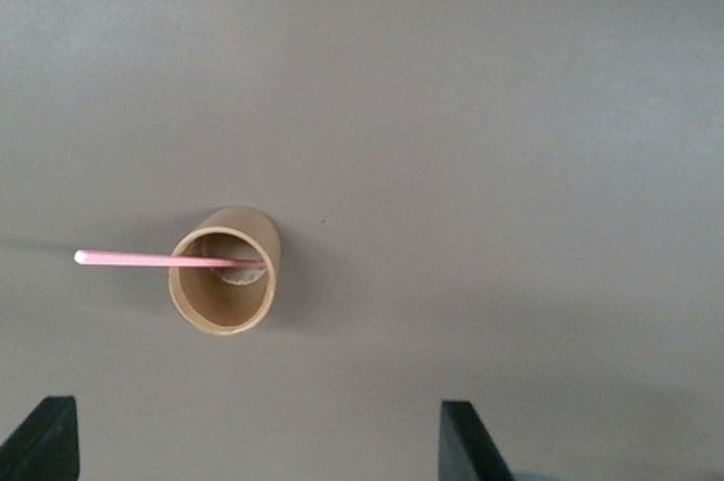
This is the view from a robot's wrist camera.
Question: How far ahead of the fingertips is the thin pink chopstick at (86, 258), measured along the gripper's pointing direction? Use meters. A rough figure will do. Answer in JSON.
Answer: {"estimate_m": 0.21}

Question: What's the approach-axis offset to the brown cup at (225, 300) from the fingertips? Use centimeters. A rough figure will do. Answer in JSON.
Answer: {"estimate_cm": 35}

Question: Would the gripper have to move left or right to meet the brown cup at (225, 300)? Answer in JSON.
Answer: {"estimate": "left"}

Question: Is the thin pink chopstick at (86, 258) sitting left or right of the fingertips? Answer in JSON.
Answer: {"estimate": "left"}

